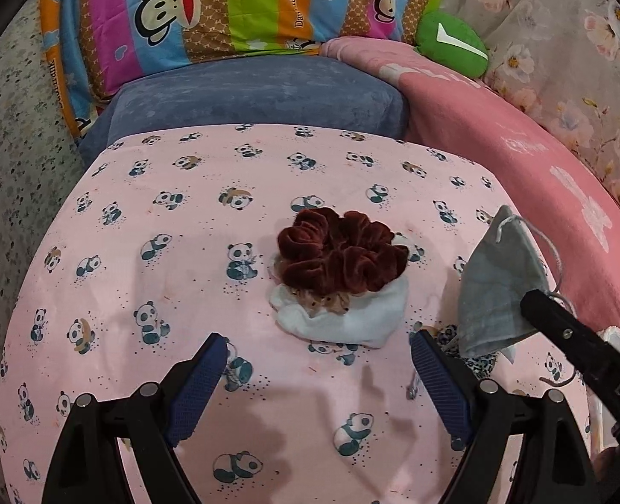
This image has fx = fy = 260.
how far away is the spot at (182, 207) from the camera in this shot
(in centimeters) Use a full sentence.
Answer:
The camera is separated from the spot at (182, 207) by 23.6 centimetres.
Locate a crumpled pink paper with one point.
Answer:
I don't see any crumpled pink paper in this image.
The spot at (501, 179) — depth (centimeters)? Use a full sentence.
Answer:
The spot at (501, 179) has a depth from the camera of 40.4 centimetres.
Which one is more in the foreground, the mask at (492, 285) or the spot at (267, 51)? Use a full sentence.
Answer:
Comparing the mask at (492, 285) with the spot at (267, 51), the nearer to the camera is the mask at (492, 285).
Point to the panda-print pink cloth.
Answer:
(186, 247)
